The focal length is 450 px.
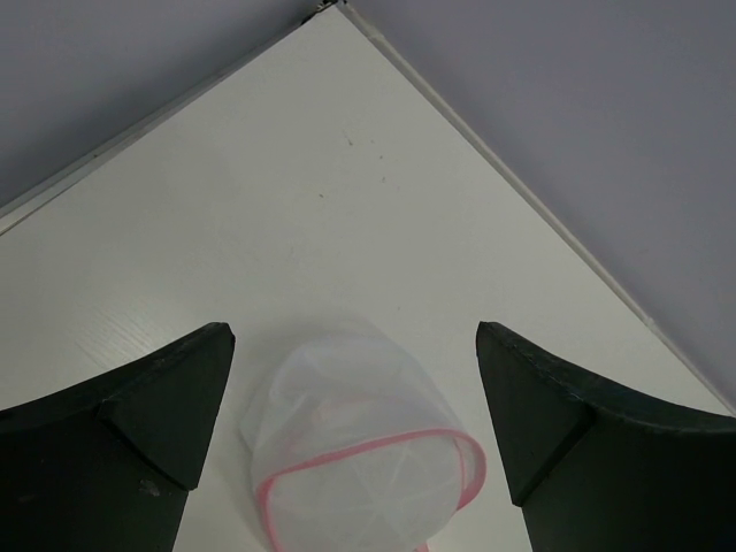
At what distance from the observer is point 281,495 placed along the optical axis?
0.31 metres

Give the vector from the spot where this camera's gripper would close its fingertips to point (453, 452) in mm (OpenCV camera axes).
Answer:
(72, 119, 208)

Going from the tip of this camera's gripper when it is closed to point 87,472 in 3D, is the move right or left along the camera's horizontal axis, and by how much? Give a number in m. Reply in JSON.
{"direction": "left", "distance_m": 0.042}

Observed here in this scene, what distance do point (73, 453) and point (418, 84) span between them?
1.881 feet

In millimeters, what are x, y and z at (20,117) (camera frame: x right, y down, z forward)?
(-246, -115, 311)

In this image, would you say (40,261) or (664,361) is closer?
(40,261)

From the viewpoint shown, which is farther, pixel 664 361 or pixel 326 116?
pixel 664 361

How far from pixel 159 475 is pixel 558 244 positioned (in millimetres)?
563

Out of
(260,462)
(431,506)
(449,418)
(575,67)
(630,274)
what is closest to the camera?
(260,462)

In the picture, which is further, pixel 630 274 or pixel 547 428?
pixel 630 274

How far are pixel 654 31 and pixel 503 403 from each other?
16.68 inches

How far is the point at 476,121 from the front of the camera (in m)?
0.57

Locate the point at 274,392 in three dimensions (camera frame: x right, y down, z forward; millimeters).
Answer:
(-71, 80, 328)

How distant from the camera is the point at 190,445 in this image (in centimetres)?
11.7

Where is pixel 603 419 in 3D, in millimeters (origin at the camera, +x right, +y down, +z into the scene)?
(38, 22, 72)

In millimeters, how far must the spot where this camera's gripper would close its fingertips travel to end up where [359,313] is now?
282

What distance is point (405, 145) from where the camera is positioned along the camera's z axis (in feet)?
1.68

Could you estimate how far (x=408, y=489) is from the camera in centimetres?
34.0

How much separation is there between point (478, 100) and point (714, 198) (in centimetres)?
27.5

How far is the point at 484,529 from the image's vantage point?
1.394ft

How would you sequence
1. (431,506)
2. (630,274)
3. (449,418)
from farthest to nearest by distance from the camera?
(630,274)
(449,418)
(431,506)

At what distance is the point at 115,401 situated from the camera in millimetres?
84

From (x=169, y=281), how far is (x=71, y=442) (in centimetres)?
31.7

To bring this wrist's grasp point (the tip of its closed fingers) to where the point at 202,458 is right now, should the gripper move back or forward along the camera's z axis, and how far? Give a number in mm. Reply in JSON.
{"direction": "back", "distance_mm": 23}

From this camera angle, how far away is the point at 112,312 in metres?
0.34

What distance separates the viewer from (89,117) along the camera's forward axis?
0.37 metres

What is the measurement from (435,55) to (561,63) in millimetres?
151
